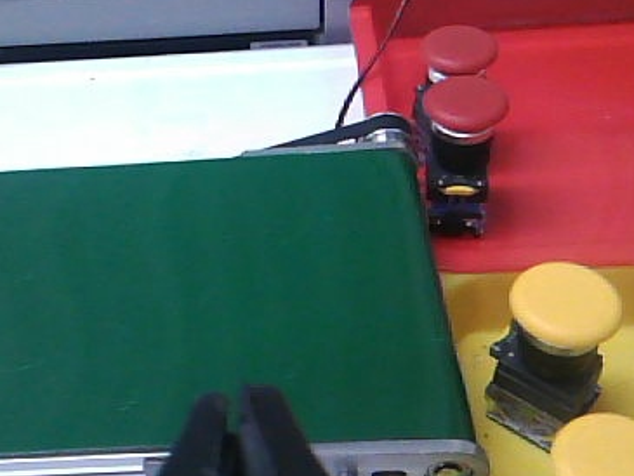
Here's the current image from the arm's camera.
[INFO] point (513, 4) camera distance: 56.2 centimetres
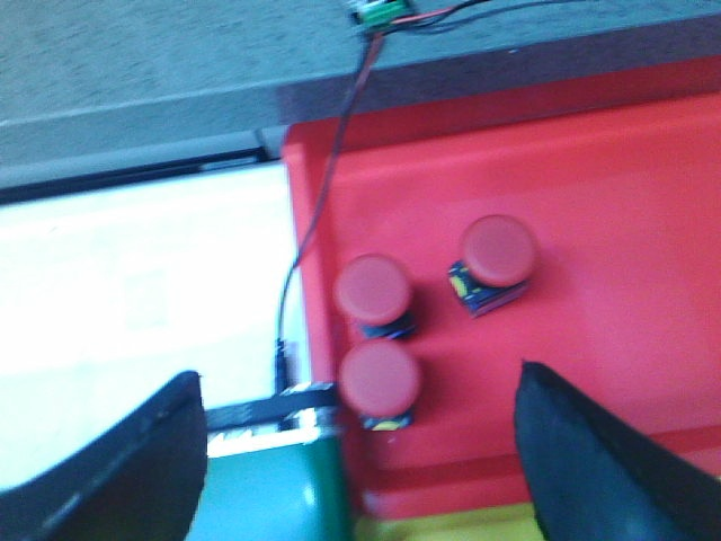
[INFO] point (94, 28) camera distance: 32.7 centimetres
